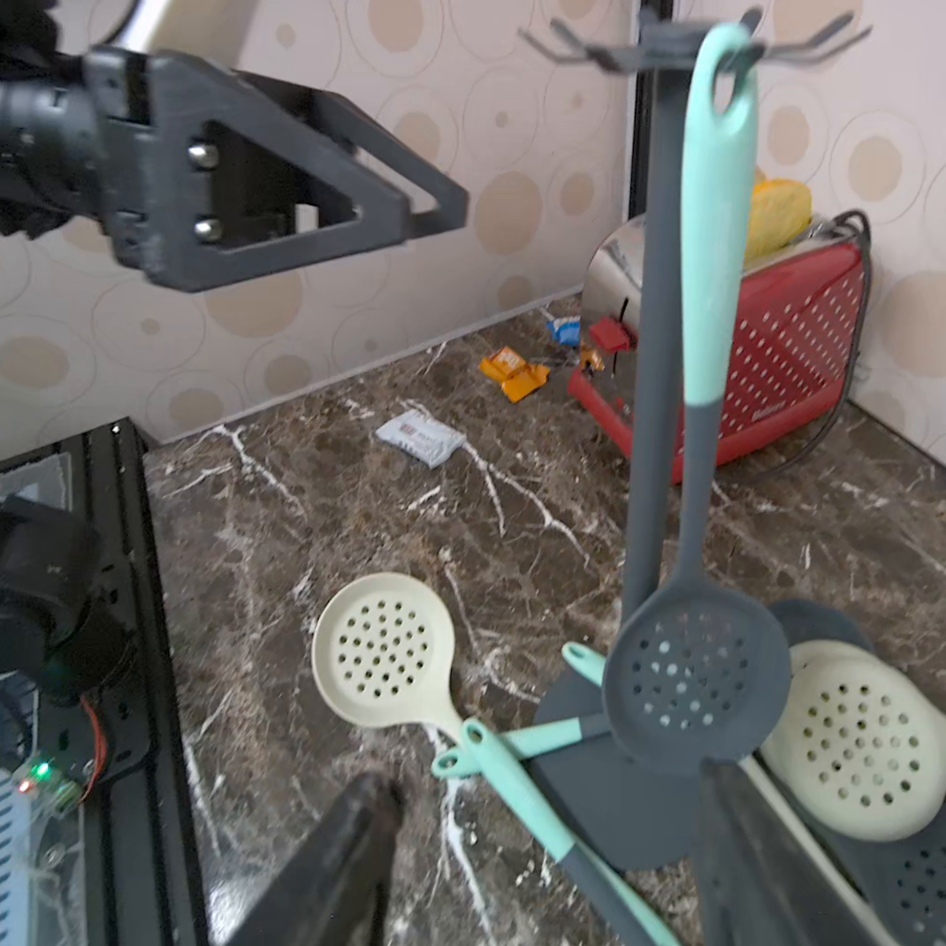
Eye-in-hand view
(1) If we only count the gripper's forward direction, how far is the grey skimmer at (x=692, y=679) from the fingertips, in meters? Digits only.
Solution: 0.176
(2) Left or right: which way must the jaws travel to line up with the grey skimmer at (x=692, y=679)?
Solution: right
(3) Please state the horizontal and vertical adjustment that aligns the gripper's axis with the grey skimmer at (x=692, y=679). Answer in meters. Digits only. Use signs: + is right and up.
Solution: (0.077, -0.157)
